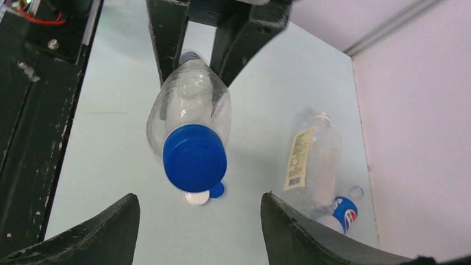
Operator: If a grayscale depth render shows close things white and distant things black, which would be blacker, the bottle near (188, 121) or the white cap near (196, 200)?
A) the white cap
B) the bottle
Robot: A) the white cap
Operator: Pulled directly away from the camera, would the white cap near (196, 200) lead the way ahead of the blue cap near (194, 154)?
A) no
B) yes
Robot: B) yes
